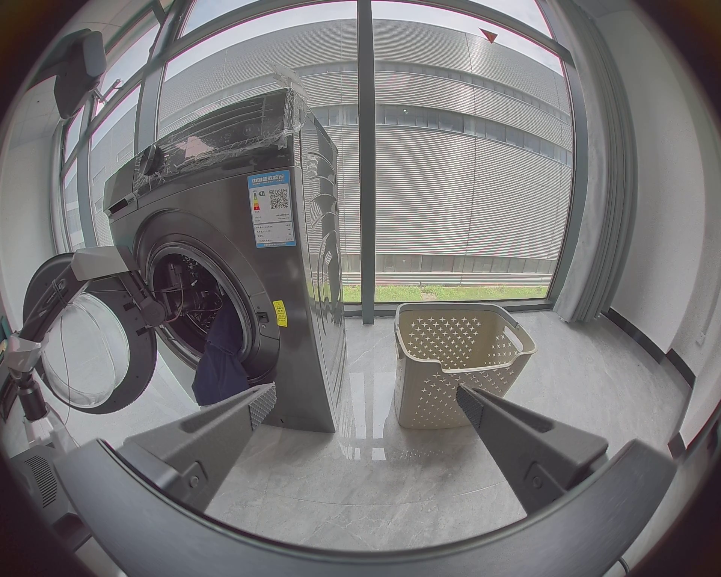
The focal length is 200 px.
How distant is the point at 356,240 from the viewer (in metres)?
0.960

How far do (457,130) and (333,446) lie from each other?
1.403m

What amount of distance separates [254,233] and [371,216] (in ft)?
2.130

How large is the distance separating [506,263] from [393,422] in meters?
1.146

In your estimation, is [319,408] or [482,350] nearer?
[319,408]

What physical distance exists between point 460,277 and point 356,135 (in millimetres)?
971

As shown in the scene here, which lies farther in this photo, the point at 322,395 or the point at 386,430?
the point at 386,430

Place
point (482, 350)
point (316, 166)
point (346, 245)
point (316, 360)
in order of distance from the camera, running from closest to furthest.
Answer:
point (316, 166) < point (316, 360) < point (482, 350) < point (346, 245)

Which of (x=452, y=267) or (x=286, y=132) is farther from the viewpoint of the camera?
(x=452, y=267)

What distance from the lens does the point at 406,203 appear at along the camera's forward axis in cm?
91.8

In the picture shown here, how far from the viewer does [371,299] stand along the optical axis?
3.386ft

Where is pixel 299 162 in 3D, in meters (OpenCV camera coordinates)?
(-0.088, -0.179, 0.242)

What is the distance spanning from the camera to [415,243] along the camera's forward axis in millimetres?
1023

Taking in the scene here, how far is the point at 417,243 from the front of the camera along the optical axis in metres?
1.023

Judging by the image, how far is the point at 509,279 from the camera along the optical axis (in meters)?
1.141

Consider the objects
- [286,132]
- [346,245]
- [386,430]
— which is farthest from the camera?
[346,245]

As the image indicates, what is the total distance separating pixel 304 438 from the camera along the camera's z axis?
0.527 metres

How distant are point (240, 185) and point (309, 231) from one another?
130 mm

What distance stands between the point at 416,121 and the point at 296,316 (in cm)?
99.2

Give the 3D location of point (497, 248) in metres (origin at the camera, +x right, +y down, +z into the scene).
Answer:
(0.827, -0.246, 1.030)

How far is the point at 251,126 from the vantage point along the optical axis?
19.8cm

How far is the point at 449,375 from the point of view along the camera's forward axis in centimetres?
41.3

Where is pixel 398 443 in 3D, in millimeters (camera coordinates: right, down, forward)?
(118, 488, 513)
